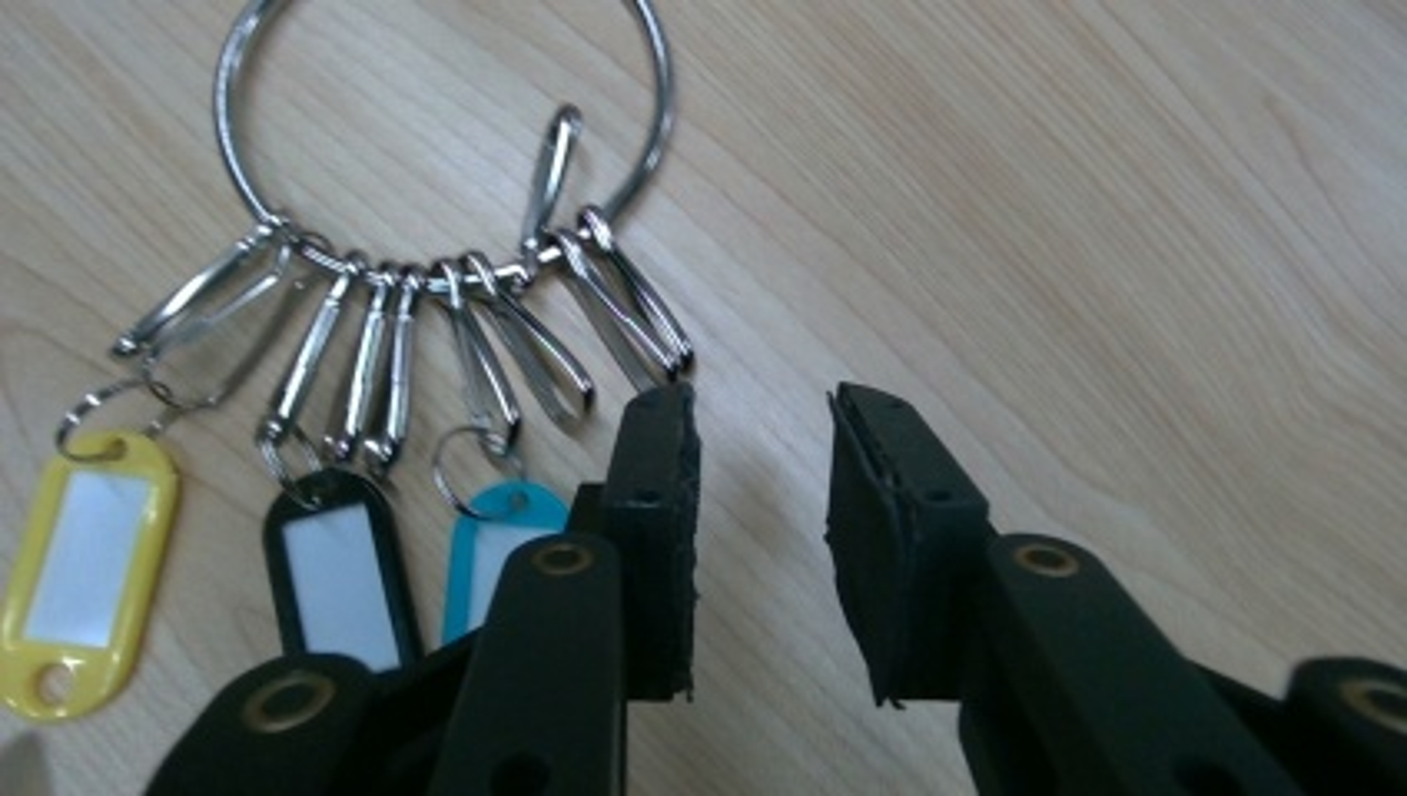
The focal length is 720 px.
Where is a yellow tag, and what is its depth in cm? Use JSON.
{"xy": [104, 502], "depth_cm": 12.0}
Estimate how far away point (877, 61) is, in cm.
15.5
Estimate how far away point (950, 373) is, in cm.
14.4
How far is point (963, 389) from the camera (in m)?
0.14
